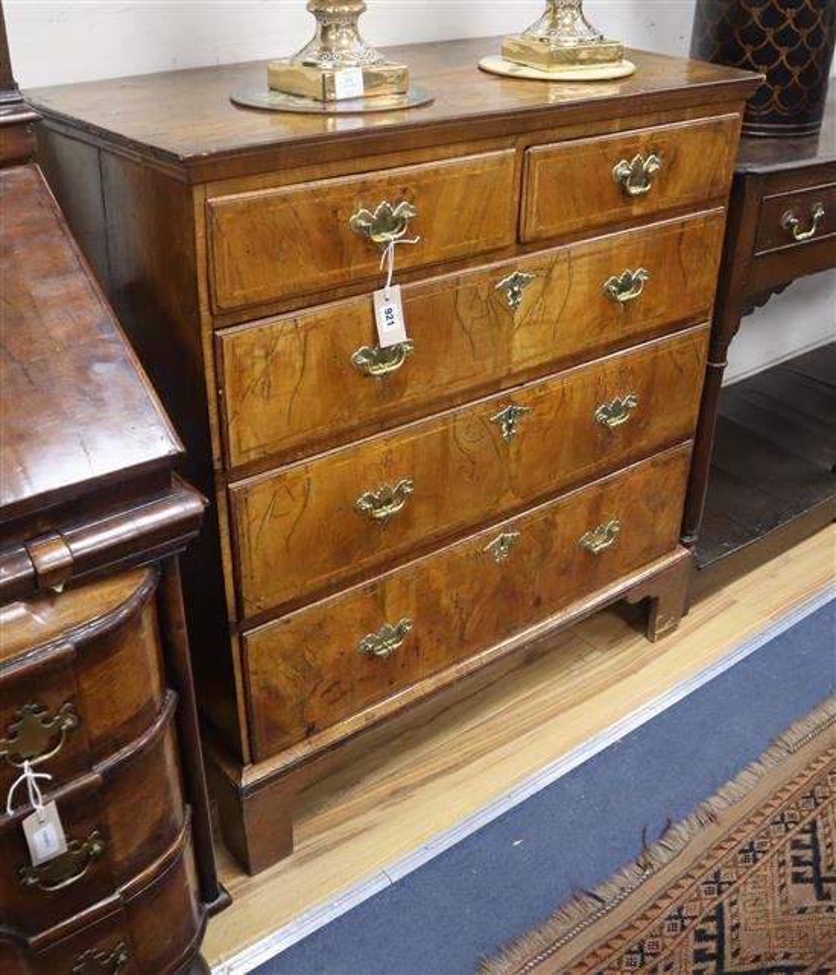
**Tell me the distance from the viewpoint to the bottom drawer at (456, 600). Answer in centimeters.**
approximately 232cm

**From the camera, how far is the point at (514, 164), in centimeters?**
approximately 203cm

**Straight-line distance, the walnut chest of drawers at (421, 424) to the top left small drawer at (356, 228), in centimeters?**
approximately 32cm

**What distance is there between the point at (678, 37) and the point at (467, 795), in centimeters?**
approximately 142cm

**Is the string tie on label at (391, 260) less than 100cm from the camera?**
no

